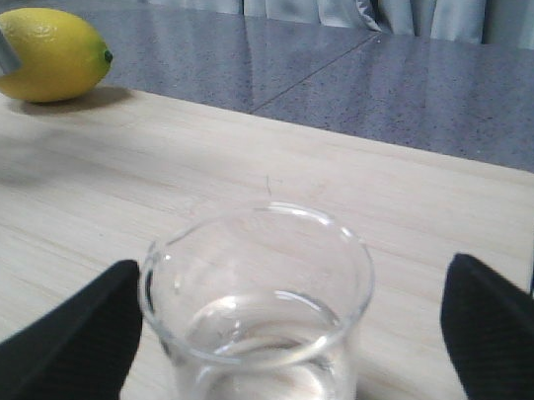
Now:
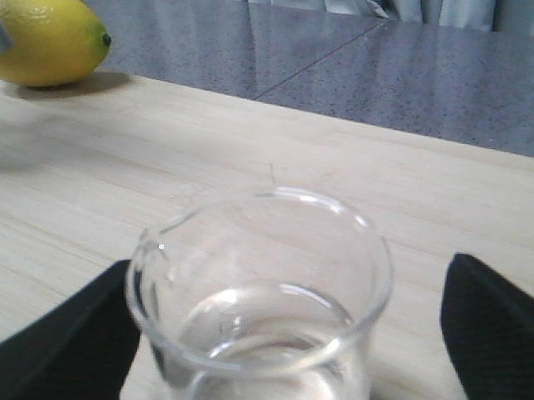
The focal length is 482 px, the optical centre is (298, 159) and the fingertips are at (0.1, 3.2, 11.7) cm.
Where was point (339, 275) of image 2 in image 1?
[328, 281]
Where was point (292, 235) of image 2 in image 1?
[286, 246]
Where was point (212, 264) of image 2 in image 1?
[213, 273]
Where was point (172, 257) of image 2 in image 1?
[177, 267]
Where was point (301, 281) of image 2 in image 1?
[294, 288]
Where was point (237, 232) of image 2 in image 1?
[236, 243]
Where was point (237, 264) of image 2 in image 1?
[236, 272]
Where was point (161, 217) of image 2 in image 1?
[163, 229]
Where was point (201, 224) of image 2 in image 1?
[203, 236]
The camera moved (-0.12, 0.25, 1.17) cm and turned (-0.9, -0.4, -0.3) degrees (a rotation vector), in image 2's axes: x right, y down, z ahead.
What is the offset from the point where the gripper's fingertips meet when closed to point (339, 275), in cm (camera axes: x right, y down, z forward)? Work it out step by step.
In image 1: (328, 281)
Lens distortion: small
Without the rotation = (328, 281) rotated by (0.9, 0.4, 0.3) degrees = (331, 273)
Parallax in x = 331 - 339 = -8 px, too small to triangulate
Depth ~ 11.3 cm
Right of the camera = (x - centre x) * depth / focal length = (339 - 298) * 11.3 / 482 = 1.0 cm
Down from the camera = (y - centre y) * depth / focal length = (275 - 159) * 11.3 / 482 = 2.7 cm
From the fingertips = (right, down, depth) - fingertips = (1.0, 2.7, 11.3) - (0.1, 3.2, 11.7) = (0.9, -0.5, -0.4) cm
Between the fingers? yes
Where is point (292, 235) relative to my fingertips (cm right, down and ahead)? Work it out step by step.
In image 1: (286, 246)
Lens distortion: small
Without the rotation = (286, 246) rotated by (0.9, 0.4, 0.3) degrees = (289, 238)
Parallax in x = 289 - 292 = -3 px, too small to triangulate
Depth ~ 11.0 cm
Right of the camera = (x - centre x) * depth / focal length = (292 - 298) * 11.0 / 482 = -0.1 cm
Down from the camera = (y - centre y) * depth / focal length = (235 - 159) * 11.0 / 482 = 1.7 cm
From the fingertips = (right, down, depth) - fingertips = (-0.1, 1.7, 11.0) - (0.1, 3.2, 11.7) = (-0.2, -1.5, -0.7) cm
Between the fingers? maybe
